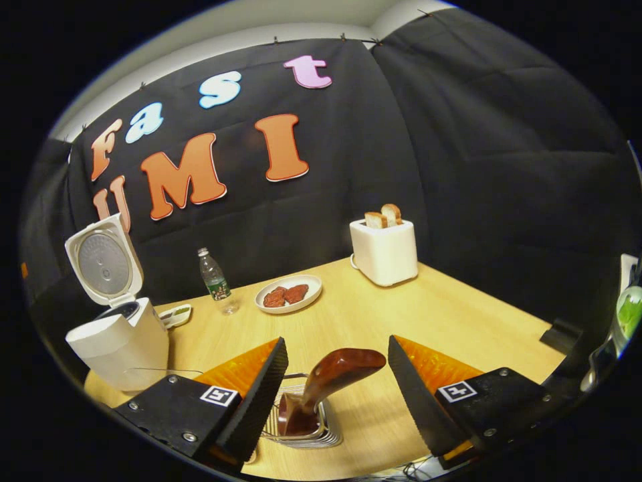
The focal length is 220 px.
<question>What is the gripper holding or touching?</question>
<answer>The gripper is open and doesn't appear to be holding anything.</answer>
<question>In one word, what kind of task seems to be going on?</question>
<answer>Cooking</answer>
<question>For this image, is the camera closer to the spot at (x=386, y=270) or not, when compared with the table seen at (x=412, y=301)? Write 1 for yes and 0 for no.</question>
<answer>0</answer>
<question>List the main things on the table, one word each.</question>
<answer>Cooker, bottle, plate, toaster, basket</answer>
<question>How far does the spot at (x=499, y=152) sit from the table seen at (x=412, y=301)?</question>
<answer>About 609mm</answer>
